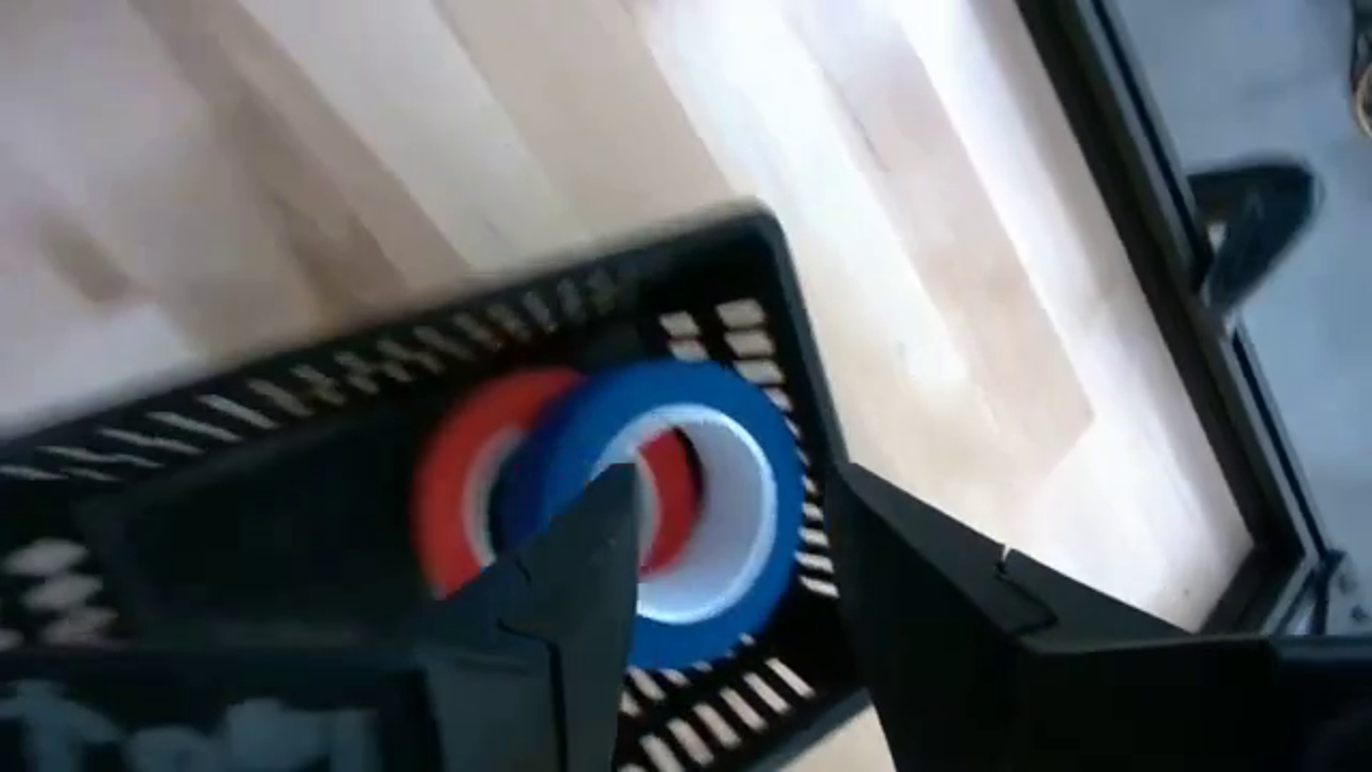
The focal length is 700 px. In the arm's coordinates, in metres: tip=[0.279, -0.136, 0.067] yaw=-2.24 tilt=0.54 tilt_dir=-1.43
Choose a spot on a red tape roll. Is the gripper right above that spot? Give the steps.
Red tape roll: at (479, 432)
Going straight down, the gripper lands at: (660, 478)
Gap right in the picture ≈ -0.035 m
Gap up in the picture ≈ 0.008 m
Picture right, in the arm's axes = (cos(yaw), sin(yaw)) = (cos(-2.24), sin(-2.24)) = (-0.620, -0.784)
Picture up, in the arm's axes = (-sin(yaw), cos(yaw)) = (0.784, -0.620)
Move = gap right × picture right + gap up × picture up = -0.035 × (-0.620, -0.784) + 0.008 × (0.784, -0.620) = (0.028, 0.022) m
Target = tip + move = (0.279, -0.136) + (0.028, 0.022) = (0.307, -0.114) m
Distance to move = √(0.028² + 0.022²) = 0.036 m
Lined up (within 0.02 m)? 0.036 ≥ 0.02, so no
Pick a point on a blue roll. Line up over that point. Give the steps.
Blue roll: at (712, 597)
Going straight down, the gripper lands at: (660, 478)
Gap right in the picture ≈ 0.009 m
Gap up in the picture ≈ -0.025 m
Picture right, in the arm's axes = (cos(yaw), sin(yaw)) = (cos(-2.24), sin(-2.24)) = (-0.620, -0.784)
Picture up, in the arm's axes = (-sin(yaw), cos(yaw)) = (0.784, -0.620)
Move = gap right × picture right + gap up × picture up = 0.009 × (-0.620, -0.784) + (-0.025) × (0.784, -0.620) = (-0.025, 0.008) m
Target = tip + move = (0.279, -0.136) + (-0.025, 0.008) = (0.254, -0.128) m
Distance to move = √((-0.025)² + 0.008²) = 0.026 m
Already lined up (within 0.02 m)? 0.026 ≥ 0.02, so no
